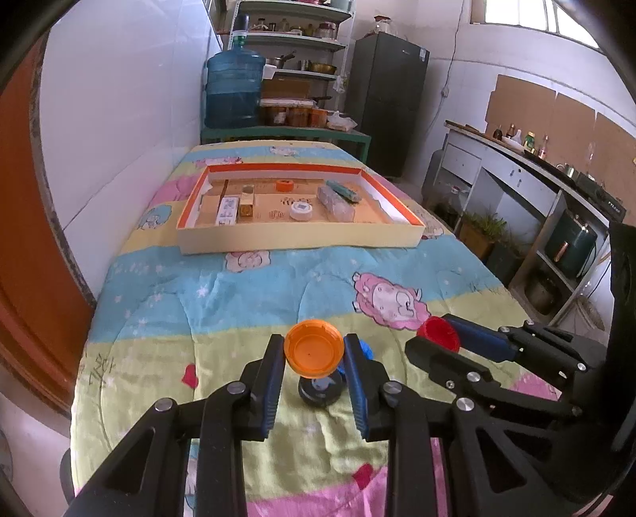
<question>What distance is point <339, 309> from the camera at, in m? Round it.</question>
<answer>About 0.21 meters</answer>
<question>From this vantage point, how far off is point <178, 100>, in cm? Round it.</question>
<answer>About 44 centimeters</answer>
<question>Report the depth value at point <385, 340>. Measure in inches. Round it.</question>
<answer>About 8 inches</answer>
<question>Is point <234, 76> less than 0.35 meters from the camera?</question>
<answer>No</answer>
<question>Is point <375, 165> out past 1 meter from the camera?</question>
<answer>Yes</answer>
